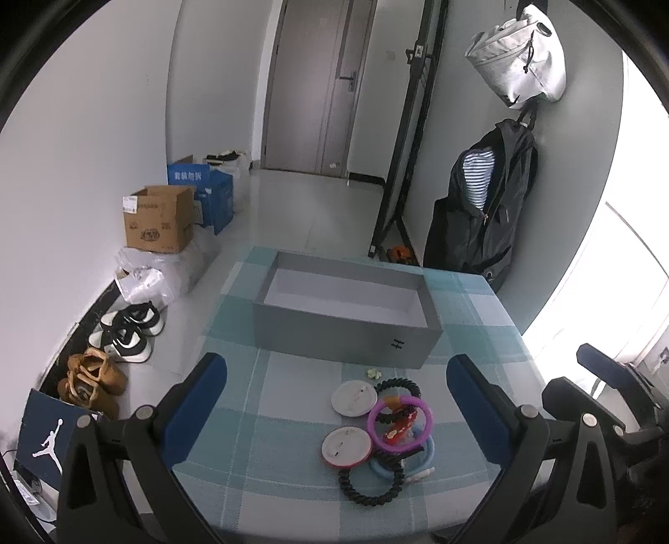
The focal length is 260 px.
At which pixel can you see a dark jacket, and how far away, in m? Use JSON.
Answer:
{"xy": [485, 201], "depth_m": 0.460}

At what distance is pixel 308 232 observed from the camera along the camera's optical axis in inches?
54.30

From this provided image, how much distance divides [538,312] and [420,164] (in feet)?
3.82

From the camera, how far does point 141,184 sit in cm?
80.3

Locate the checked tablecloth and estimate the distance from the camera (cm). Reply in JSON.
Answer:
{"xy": [293, 423], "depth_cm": 19.8}

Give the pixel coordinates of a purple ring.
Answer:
(400, 424)

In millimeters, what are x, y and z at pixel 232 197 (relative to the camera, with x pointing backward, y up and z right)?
(-1285, 482, -568)

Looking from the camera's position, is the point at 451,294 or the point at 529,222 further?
the point at 529,222

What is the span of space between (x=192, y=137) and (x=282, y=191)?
838 millimetres

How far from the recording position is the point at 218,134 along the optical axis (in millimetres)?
1416

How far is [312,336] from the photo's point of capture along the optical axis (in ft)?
0.78

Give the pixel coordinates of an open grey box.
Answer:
[347, 312]

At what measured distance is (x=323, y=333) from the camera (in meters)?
0.23

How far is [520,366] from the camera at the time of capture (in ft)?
0.90

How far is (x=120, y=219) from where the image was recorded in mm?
713

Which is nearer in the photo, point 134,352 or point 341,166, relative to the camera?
point 134,352

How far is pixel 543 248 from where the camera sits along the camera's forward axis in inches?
15.61

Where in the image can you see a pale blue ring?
(422, 460)

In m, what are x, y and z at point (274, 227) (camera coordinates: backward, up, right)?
(-1.365, 0.312, -0.331)

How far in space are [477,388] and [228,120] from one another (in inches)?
80.47

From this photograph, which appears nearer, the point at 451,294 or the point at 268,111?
the point at 451,294

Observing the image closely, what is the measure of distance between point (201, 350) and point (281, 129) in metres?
2.44
